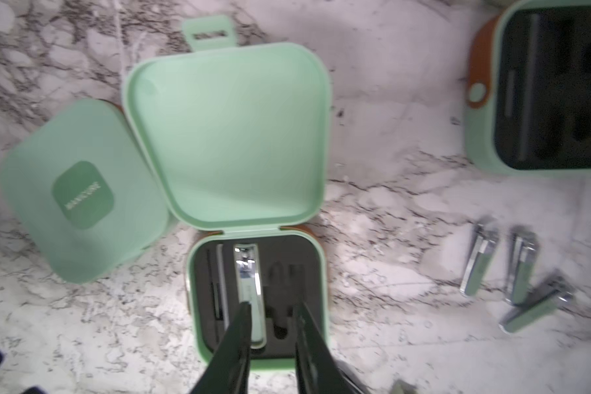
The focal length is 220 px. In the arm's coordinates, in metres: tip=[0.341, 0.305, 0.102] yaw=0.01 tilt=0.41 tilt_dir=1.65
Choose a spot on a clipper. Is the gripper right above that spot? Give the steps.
Clipper: pixel (247, 272)
Spot straight below the gripper: (278, 256)
Gap right in the image ≈ -0.024 m
Gap up in the image ≈ -0.012 m
Image right, in the arm's axes = (cos(yaw), sin(yaw)) = (cos(0.01), sin(0.01)) = (1.000, 0.010)
Image up, in the arm's axes = (-sin(yaw), cos(yaw)) = (-0.010, 1.000)
Move = gap right · image right + gap up · image up = -0.024 · (1.000, 0.010) + (-0.012) · (-0.010, 1.000) = (-0.024, -0.012) m
New position = tip + move = (0.341, 0.305) + (-0.024, -0.012) = (0.317, 0.293) m
Length of the move = √((-0.024)² + (-0.012)²) = 0.027 m
Lined up (within 0.02 m)? 0.027 ≥ 0.02, so no
